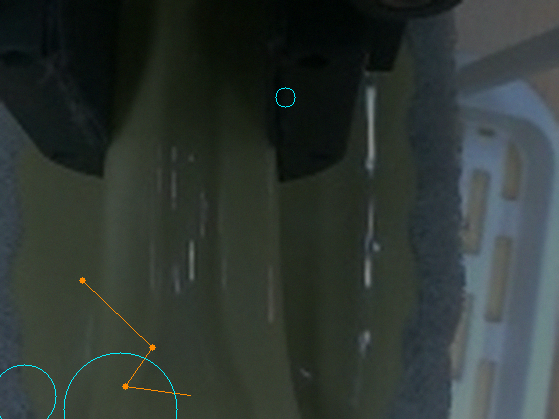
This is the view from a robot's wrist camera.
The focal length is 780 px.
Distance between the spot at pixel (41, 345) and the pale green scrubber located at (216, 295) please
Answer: ~0.037 m
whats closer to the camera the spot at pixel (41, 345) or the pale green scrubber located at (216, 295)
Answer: the pale green scrubber located at (216, 295)
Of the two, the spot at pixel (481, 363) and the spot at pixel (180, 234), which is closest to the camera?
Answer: the spot at pixel (180, 234)
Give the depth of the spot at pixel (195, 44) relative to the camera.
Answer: ~0.094 m
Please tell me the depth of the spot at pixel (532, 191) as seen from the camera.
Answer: ~0.202 m
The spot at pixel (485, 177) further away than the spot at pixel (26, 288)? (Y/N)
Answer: Y
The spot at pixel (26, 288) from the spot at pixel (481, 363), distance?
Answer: ~0.126 m
